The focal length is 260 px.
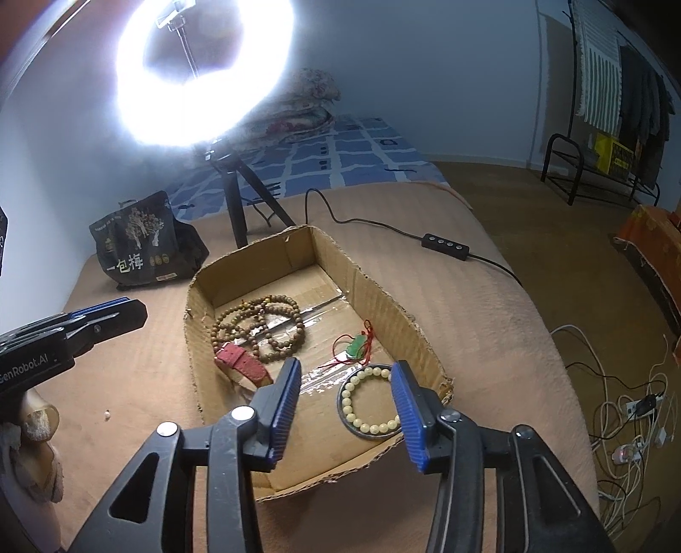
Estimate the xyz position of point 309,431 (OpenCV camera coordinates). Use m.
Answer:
(-0.029, 0.117, 0.202)

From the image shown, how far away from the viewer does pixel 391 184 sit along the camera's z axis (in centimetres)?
51.3

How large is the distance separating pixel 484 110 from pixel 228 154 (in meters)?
1.710

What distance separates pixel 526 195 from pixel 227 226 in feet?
4.932

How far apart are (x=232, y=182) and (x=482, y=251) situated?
0.369 m

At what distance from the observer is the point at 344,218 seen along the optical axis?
434 mm

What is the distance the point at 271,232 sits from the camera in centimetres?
43.8

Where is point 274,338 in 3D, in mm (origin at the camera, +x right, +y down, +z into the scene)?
(-73, 46, 273)

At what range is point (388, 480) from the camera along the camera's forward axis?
172mm

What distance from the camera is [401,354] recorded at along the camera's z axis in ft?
0.742

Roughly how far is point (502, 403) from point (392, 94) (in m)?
1.594

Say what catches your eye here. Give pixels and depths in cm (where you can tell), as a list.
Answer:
- red-strap watch (242,366): 19.6 cm
- black tripod (238,199): 32.0 cm
- black snack bag (144,238): 33.2 cm
- cream bead bracelet (367,402)
- brown bead necklace (259,323)
- shallow cardboard box (408,323): 20.4 cm

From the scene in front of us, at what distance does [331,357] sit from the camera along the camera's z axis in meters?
0.252

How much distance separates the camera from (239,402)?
0.224 meters

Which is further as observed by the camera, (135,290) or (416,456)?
(135,290)

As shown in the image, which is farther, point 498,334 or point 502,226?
point 502,226

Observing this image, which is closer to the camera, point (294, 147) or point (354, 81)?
point (294, 147)

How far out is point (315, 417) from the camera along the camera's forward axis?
8.29 inches
